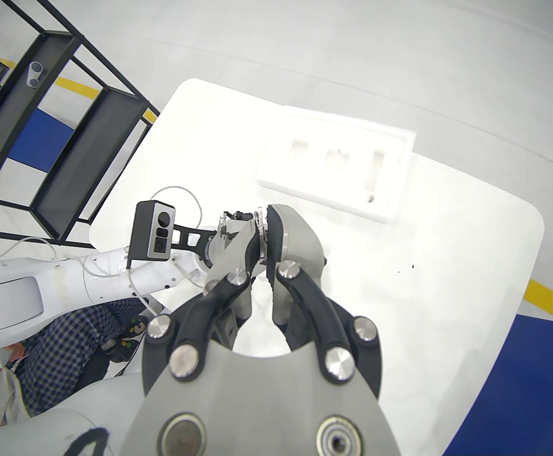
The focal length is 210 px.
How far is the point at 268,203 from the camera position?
503mm

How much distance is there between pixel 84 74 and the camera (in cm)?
160.9

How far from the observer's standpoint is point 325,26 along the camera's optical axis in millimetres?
1291

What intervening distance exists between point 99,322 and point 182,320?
878 millimetres

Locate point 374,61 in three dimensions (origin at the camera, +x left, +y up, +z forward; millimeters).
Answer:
(-632, 945, 1174)

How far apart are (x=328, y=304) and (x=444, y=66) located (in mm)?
1688

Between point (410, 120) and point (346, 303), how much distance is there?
3.703 feet

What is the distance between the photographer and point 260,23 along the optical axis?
1.40m

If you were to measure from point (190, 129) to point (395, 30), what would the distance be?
1513mm

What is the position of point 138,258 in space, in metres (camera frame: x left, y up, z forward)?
(0.147, -0.044, 0.225)

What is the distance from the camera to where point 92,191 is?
911 millimetres

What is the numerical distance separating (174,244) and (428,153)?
1251 millimetres

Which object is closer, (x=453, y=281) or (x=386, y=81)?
(x=453, y=281)

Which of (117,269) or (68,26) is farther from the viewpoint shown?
(68,26)

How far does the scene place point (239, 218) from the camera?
0.25 meters

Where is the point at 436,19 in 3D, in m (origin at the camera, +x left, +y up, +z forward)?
(-1.076, 1.285, 1.160)

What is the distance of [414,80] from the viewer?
1.10m

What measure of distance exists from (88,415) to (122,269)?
0.744 ft

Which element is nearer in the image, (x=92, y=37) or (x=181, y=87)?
(x=181, y=87)

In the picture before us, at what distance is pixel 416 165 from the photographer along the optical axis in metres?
0.45

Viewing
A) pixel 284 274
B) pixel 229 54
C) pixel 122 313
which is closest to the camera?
pixel 284 274

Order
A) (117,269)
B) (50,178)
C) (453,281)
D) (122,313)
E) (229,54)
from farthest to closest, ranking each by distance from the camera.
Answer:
(229,54), (50,178), (122,313), (453,281), (117,269)

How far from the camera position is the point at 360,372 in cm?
5.8
